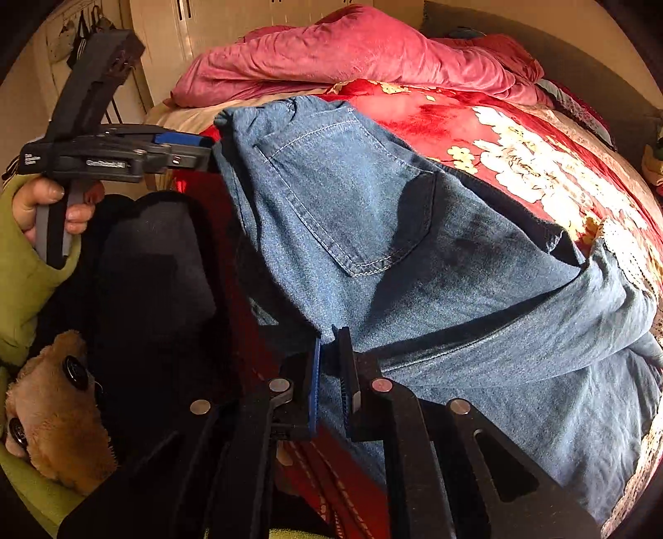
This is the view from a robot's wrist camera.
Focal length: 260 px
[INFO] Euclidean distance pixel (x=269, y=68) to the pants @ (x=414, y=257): 19.3 in
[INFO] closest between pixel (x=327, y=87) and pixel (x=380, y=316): Pixel (x=380, y=316)
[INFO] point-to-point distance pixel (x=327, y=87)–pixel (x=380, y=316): 21.0 in
